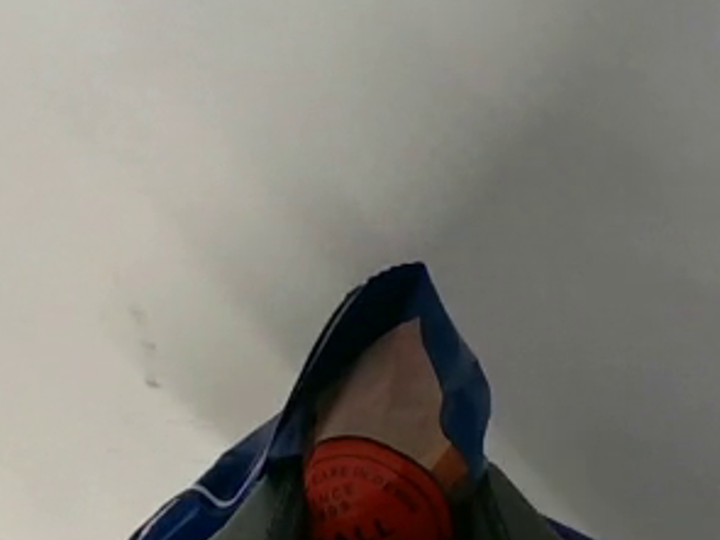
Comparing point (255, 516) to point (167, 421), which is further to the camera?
point (167, 421)

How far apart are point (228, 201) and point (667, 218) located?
103 millimetres

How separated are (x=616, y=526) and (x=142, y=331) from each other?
13.2cm

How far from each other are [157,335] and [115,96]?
0.062 m

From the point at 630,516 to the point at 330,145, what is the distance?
10.9 cm

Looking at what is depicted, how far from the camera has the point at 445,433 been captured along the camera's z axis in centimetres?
13.2

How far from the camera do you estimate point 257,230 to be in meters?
0.233

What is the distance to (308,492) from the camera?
13.0 centimetres

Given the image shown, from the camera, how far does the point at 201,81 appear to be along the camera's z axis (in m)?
0.228

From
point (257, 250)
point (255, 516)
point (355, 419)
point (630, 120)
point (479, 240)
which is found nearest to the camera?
point (255, 516)

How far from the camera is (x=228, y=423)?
0.254 metres

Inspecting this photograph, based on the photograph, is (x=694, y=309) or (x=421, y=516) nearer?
(x=421, y=516)

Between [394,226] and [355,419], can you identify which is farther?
[394,226]

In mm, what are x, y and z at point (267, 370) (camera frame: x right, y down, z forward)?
(-24, 26, 244)

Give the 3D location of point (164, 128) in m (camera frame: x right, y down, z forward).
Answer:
(-0.047, -0.034, 0.236)

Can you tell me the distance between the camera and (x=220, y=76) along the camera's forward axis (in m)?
0.225

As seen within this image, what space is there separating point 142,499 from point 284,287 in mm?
87

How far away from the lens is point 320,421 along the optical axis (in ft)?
0.459

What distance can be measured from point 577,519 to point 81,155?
152mm

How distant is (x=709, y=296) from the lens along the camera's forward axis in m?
0.194

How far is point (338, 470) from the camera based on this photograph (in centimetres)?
12.9

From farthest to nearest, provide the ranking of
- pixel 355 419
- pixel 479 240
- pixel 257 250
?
pixel 257 250 → pixel 479 240 → pixel 355 419

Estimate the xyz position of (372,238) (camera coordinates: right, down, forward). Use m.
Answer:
(0.003, -0.007, 0.222)
